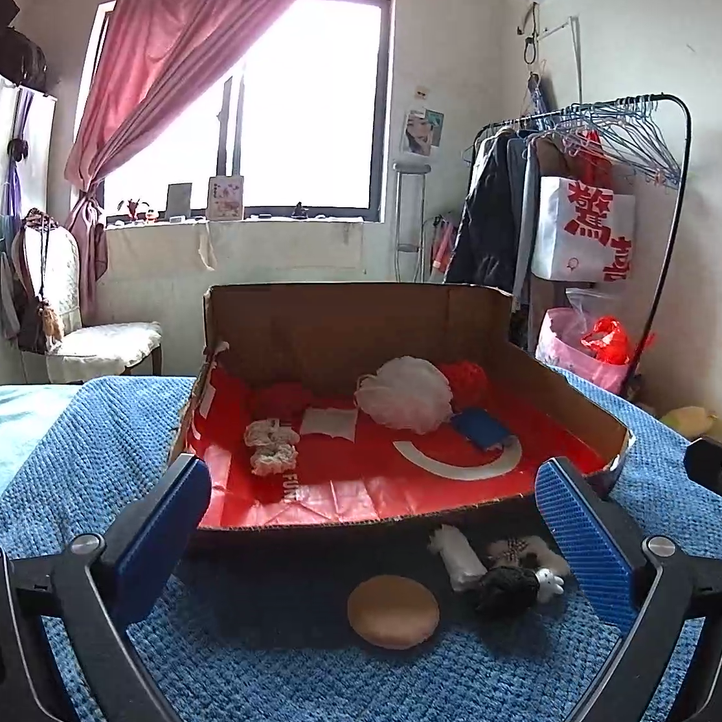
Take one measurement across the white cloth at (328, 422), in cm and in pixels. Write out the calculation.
Real size ≈ 5.7 cm
Edge pixels: (301, 419), (356, 425)
Size in the image = √((356 - 301)² + (425 - 419)²) = 55 px
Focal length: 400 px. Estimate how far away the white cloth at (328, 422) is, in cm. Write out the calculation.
Distance = focal length × real size / size in the image = 400 × 5.7 / 55 = 41.5 cm
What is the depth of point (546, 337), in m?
1.006
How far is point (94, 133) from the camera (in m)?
1.452
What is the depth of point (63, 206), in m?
1.528
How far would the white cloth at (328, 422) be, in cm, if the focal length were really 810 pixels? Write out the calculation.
Distance = focal length × real size / size in the image = 810 × 5.7 / 55 = 83.9 cm
